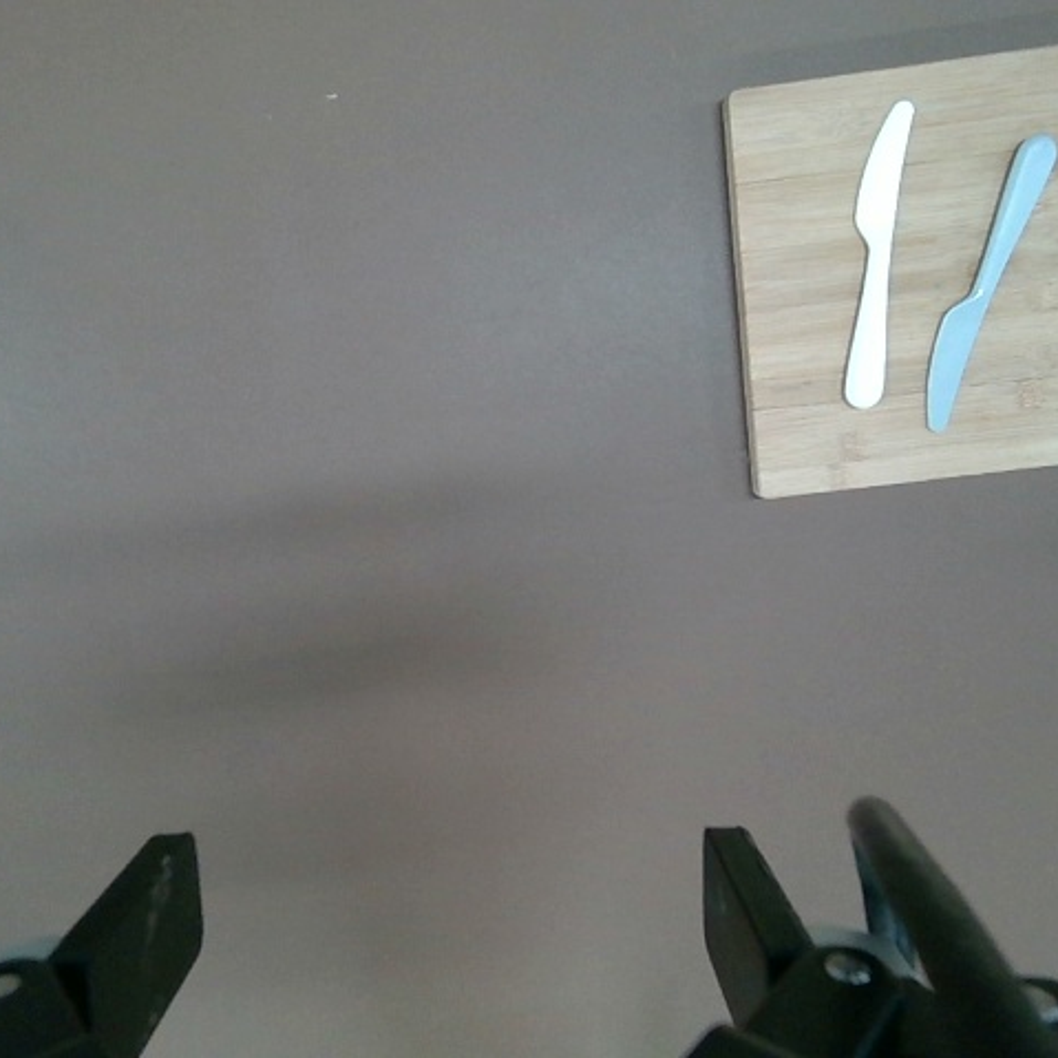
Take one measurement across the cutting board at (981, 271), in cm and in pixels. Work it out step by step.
Actual size ≈ 23.9 cm
Edge pixels: (957, 59), (1005, 469)
Size in the image = sqrt((1005 - 957)^2 + (469 - 59)^2) = 413 px
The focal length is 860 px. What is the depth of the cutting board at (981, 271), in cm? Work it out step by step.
Depth = focal length * actual size / size in the image = 860 * 23.9 / 413 = 49.8 cm
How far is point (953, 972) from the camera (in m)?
0.104
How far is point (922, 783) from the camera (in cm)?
56.8
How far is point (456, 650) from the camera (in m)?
0.559
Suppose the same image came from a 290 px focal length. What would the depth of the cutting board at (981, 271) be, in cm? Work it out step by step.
Depth = focal length * actual size / size in the image = 290 * 23.9 / 413 = 16.8 cm
